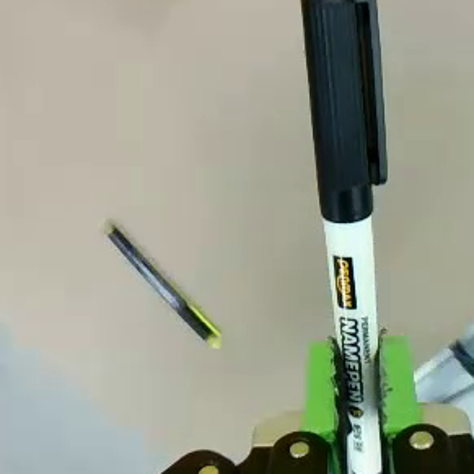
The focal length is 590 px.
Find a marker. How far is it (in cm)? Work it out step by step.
Pixel: (189, 313)
Endpoints: (106, 229), (221, 344)
Size in pixels = sqrt((221 - 106)**2 + (344 - 229)**2) = 163 px
Actual size ~ 13.8 cm
Depth = focal length * actual size / size in pixels = 590 * 13.8 / 163 = 50.0 cm
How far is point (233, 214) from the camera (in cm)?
44.5
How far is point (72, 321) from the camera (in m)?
0.504
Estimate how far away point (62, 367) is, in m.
0.529
